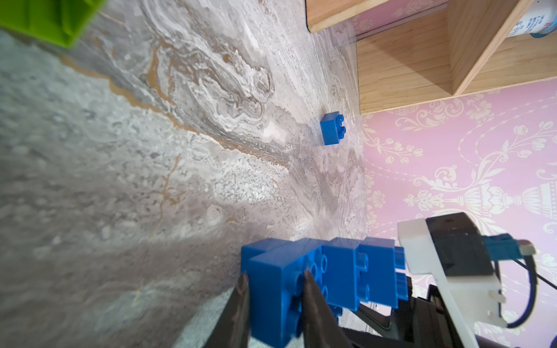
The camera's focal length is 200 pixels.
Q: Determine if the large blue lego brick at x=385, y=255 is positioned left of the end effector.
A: no
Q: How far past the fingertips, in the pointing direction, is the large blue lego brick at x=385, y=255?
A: 2.2 centimeters
